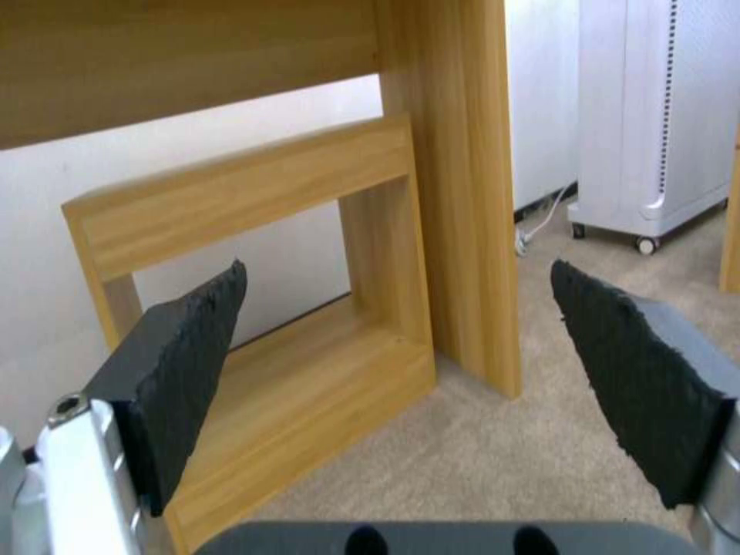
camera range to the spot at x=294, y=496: 72.4cm
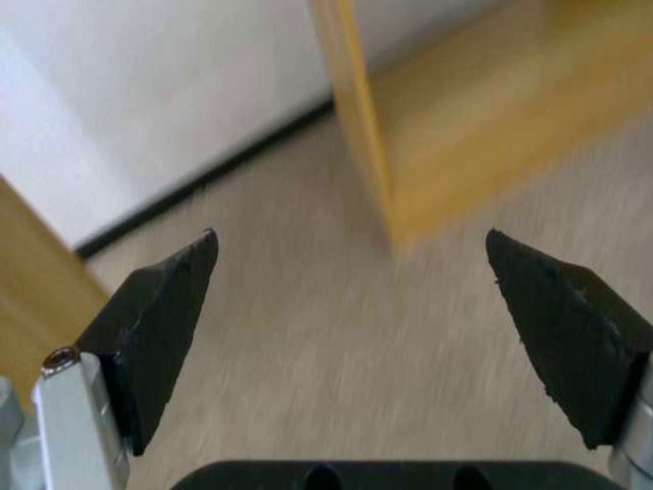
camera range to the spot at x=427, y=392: 47.5cm
